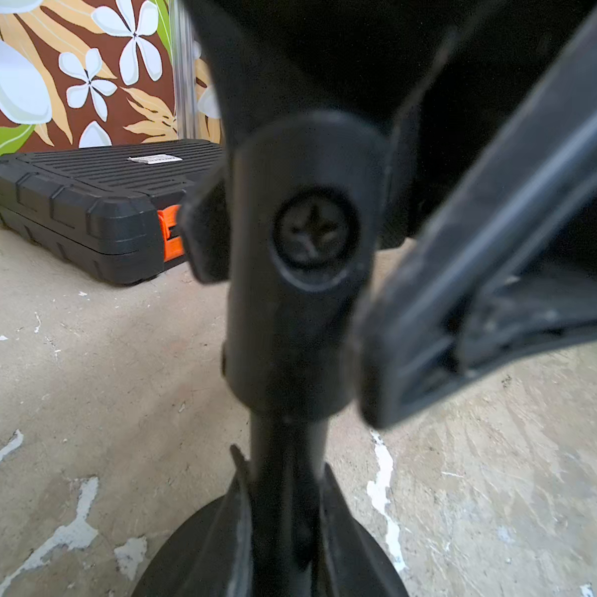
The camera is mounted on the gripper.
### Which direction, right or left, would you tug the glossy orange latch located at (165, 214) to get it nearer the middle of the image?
Right.

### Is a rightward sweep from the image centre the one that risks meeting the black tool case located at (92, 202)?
No.

